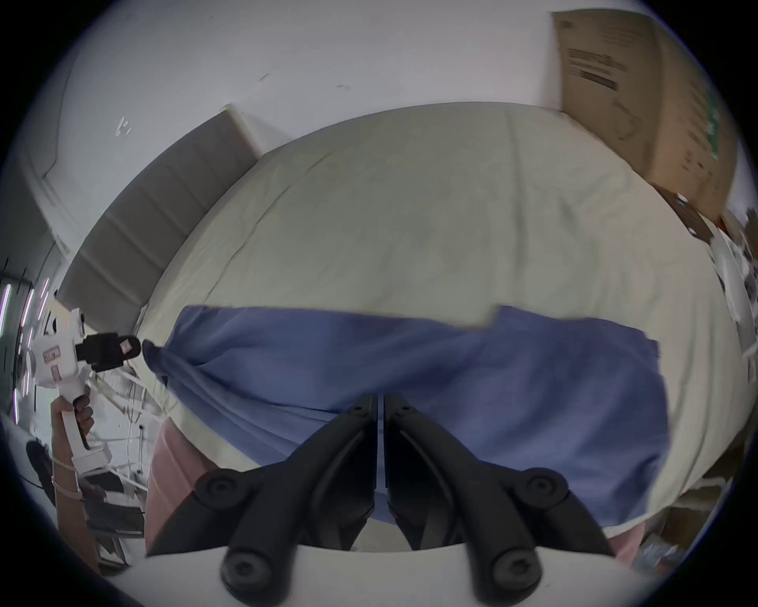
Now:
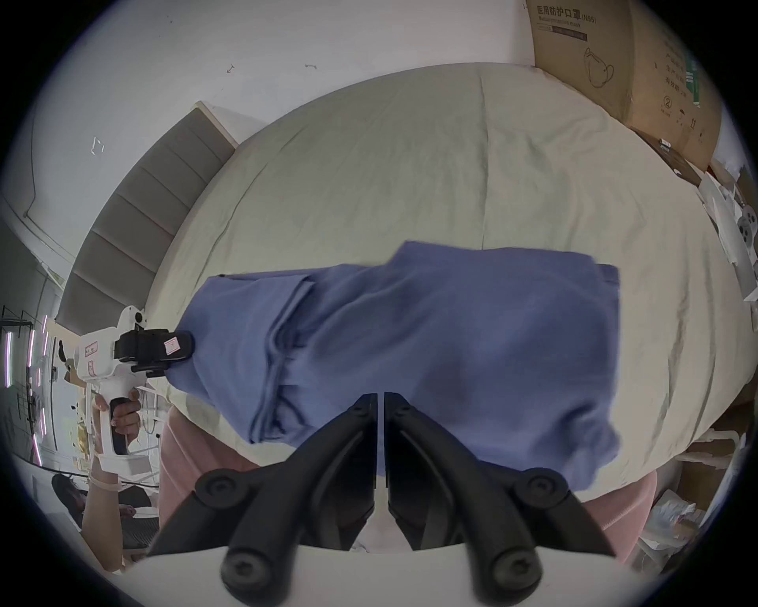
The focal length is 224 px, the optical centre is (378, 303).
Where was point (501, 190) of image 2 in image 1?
[533, 253]
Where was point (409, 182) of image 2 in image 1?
[443, 232]
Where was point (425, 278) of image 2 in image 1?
[457, 345]
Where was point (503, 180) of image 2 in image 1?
[535, 242]
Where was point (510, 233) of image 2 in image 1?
[539, 301]
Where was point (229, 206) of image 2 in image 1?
[249, 220]
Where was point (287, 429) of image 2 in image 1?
hidden
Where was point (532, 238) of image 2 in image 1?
[559, 309]
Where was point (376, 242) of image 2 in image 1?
[407, 294]
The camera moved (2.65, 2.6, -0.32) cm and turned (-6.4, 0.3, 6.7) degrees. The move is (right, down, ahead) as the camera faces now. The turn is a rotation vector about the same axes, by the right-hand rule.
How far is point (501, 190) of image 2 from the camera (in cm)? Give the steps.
Same point in image 1: (533, 253)
Lens distortion: too large to triangulate
Depth by eye: about 19.9 cm
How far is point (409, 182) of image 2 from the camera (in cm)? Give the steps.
Same point in image 1: (443, 232)
Lens distortion: too large to triangulate
Depth by eye: about 24.5 cm
